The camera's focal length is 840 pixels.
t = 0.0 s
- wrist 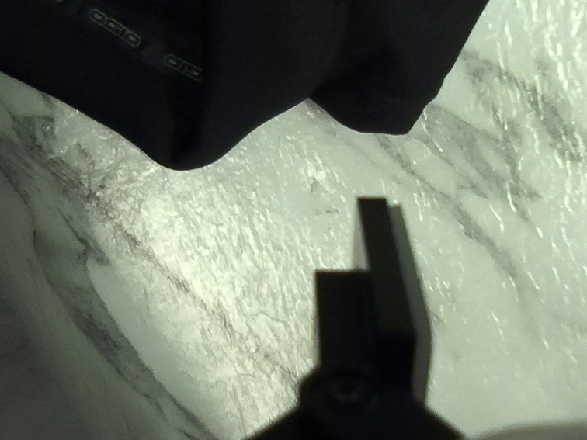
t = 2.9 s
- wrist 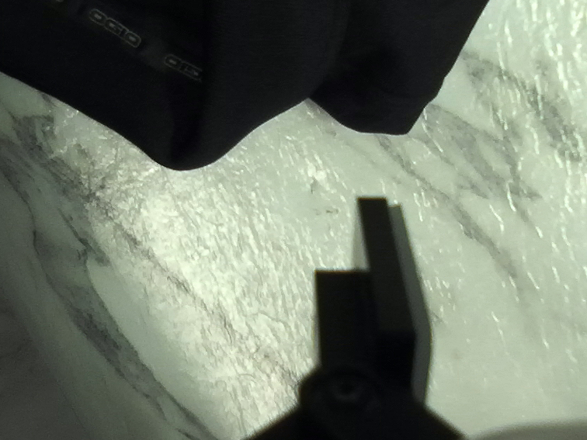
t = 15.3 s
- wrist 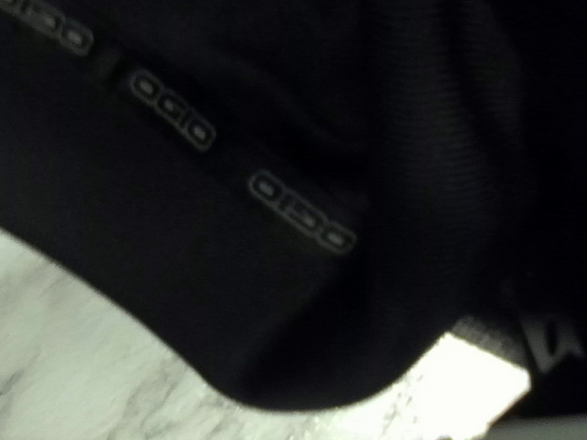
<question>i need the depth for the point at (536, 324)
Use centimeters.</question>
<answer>~13.7 cm</answer>
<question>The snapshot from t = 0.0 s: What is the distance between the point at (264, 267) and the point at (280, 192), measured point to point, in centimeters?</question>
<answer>~3.3 cm</answer>
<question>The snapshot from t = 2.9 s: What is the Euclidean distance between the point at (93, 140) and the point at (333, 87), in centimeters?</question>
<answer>~10.1 cm</answer>
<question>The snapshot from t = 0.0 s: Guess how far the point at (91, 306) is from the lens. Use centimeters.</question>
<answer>~36.3 cm</answer>
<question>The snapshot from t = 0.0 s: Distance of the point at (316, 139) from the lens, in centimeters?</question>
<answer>~34.2 cm</answer>
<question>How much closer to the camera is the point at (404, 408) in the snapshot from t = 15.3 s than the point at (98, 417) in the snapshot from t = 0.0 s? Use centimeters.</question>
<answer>7.1 cm</answer>
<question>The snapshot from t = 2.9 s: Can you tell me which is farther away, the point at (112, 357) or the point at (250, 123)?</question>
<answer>the point at (112, 357)</answer>
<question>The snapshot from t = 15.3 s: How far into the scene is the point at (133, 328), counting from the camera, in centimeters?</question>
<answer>~31.7 cm</answer>
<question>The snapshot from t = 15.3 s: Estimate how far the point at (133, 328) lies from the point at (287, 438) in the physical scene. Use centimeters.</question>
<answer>~7.2 cm</answer>
